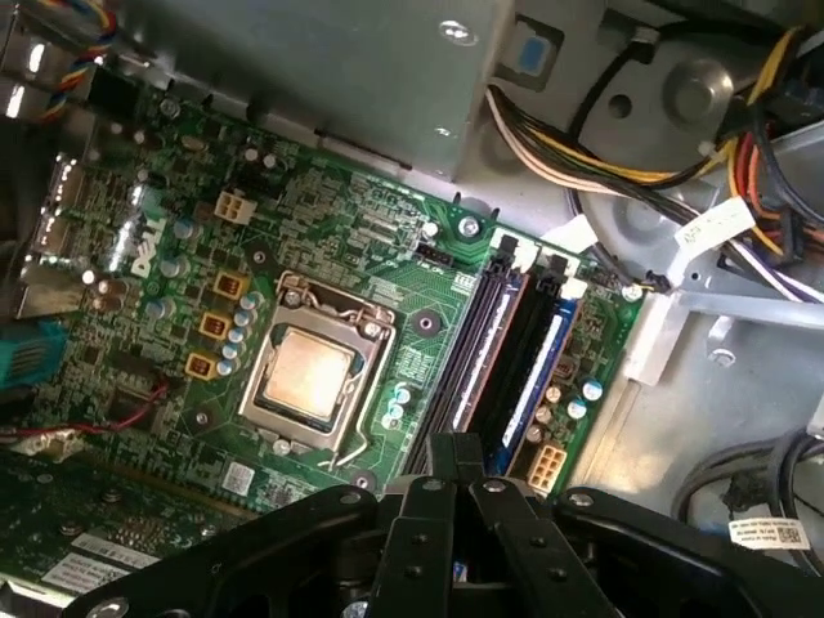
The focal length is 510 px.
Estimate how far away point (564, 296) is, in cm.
19.2
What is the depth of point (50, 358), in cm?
21.6
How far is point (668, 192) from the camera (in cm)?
20.7
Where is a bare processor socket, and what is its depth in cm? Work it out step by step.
Position in the image: (309, 374)
Edge pixels: (298, 443), (345, 294)
Size in pixels = sqrt((345 - 298)^2 + (443 - 294)^2) = 156 px
Actual size ≈ 6.7 cm
Distance = focal length * actual size / size in pixels = 510 * 6.7 / 156 = 21.9 cm
